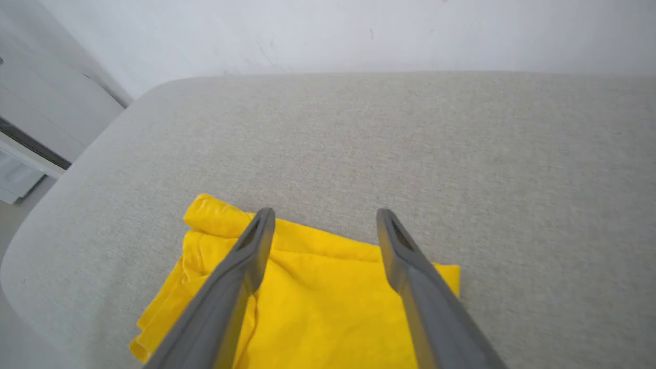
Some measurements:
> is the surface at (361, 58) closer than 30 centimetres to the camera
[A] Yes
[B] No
[B]
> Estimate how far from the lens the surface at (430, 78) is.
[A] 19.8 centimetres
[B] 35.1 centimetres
[B]
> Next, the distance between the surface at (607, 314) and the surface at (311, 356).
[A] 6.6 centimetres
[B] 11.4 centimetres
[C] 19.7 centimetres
[C]
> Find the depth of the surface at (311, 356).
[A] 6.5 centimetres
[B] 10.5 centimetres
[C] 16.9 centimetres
[C]
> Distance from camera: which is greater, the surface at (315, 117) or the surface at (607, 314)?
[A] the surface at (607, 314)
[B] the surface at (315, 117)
[B]
